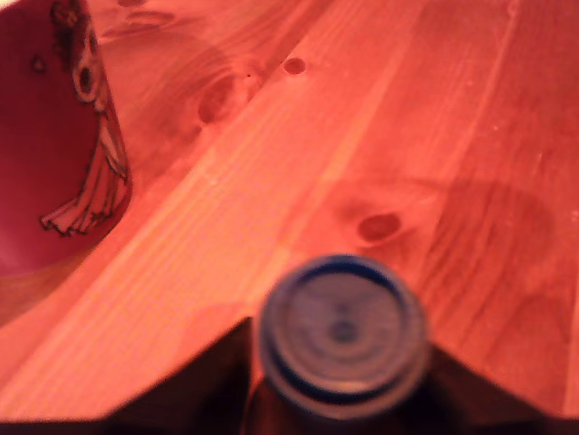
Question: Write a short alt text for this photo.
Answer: A small round object with a blue-grey top sits at a gripper above a knotty wooden table, with a pink printed container to the left.

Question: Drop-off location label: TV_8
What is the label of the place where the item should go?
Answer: TV_8

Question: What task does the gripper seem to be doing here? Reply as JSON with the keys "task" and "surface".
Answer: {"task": "holding or picking up a small round capsule-like object", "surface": "wooden table"}

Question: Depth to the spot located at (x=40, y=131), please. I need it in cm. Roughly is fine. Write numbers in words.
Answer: Twelve centimetres

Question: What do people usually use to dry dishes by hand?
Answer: A tea towel

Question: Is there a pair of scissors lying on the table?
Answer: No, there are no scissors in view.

